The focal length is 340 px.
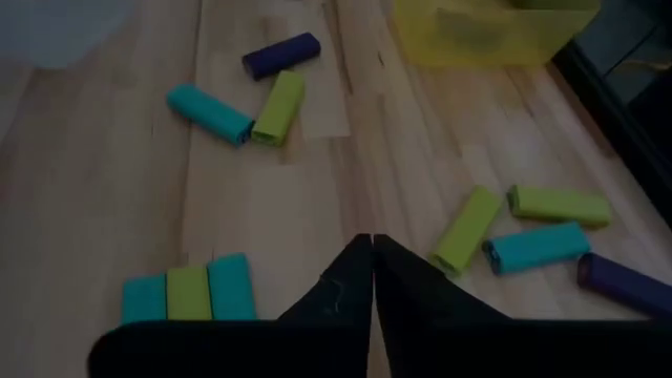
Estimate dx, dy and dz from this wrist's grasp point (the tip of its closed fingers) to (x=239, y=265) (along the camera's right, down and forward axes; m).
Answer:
(-0.074, 0.028, 0.107)

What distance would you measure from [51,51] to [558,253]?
0.47 m

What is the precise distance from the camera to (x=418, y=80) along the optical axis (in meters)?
0.35

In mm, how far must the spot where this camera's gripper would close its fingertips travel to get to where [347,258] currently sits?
27

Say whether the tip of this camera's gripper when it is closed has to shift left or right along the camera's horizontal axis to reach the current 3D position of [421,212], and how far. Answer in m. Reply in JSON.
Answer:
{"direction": "right", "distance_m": 0.053}

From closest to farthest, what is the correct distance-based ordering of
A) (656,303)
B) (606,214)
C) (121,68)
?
(656,303) → (606,214) → (121,68)

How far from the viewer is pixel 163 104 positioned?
0.30 meters

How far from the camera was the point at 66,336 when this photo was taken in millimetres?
199

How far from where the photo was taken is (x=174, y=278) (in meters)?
0.21

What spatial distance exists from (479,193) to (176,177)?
234 millimetres

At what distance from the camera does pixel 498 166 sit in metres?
0.30

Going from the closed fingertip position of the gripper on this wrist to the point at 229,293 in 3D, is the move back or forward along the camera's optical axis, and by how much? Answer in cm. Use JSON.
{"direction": "forward", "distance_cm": 9.8}

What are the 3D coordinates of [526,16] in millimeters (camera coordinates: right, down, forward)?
(176, -165, 316)

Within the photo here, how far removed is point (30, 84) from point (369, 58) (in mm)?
310

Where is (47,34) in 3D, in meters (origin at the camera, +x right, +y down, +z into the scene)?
(-0.283, -0.153, 0.326)

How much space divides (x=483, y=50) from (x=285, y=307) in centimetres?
31.2

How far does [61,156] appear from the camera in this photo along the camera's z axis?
0.852 ft

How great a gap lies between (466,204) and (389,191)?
60 millimetres

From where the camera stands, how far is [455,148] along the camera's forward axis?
0.994 ft

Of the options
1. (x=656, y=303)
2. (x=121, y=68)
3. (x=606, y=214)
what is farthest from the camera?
(x=121, y=68)

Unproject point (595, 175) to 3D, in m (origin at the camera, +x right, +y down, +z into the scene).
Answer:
(0.231, -0.014, 0.303)

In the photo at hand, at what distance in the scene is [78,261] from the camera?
0.22 m

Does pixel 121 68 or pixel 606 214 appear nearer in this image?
pixel 606 214

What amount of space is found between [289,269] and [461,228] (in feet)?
0.42

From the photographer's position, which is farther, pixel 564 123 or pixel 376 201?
pixel 564 123

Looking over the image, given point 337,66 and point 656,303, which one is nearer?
point 656,303

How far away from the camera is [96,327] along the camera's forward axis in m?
0.20
